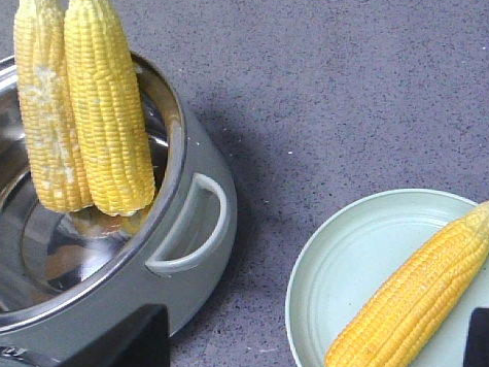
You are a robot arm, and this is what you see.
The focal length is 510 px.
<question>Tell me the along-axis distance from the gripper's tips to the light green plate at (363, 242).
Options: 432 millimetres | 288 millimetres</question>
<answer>288 millimetres</answer>
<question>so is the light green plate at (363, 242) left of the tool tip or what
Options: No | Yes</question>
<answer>No</answer>
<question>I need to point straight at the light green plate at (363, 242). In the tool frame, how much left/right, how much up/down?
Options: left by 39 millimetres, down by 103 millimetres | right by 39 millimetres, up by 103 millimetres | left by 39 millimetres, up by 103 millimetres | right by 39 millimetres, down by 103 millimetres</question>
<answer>right by 39 millimetres, down by 103 millimetres</answer>
